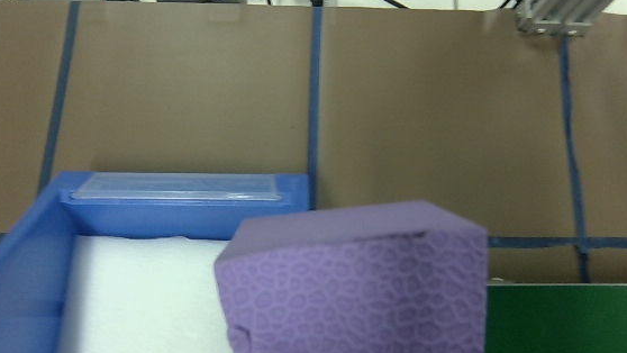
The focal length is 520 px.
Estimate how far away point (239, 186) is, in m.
0.410
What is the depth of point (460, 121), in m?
0.490
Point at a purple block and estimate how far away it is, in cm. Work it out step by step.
Pixel: (355, 306)
Edge pixels: (227, 318), (484, 318)
Span in pixels = 484 - 227 = 257 px
Real span ~ 6.5 cm
Depth = focal length * real span / span in pixels = 520 * 6.5 / 257 = 13.2 cm
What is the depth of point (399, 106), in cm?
49.3
